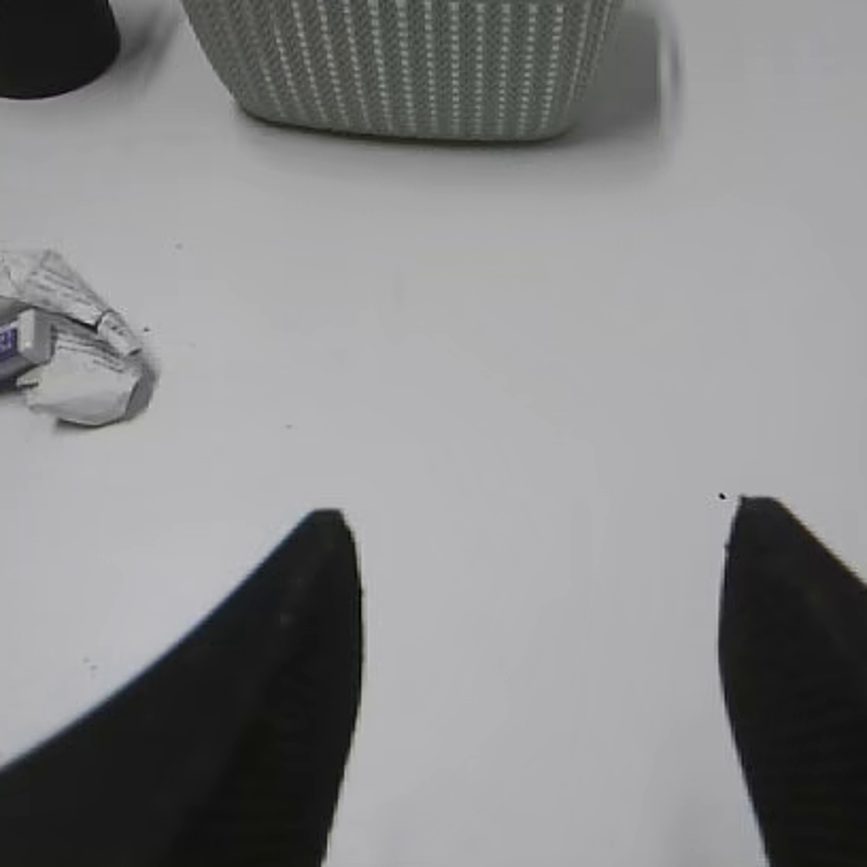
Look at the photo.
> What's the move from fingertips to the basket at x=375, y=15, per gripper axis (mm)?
64 to the left / 28 up / 352 forward
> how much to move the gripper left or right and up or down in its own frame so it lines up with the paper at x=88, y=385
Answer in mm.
170 to the left / 97 down
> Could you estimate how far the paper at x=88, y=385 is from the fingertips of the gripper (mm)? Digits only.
330
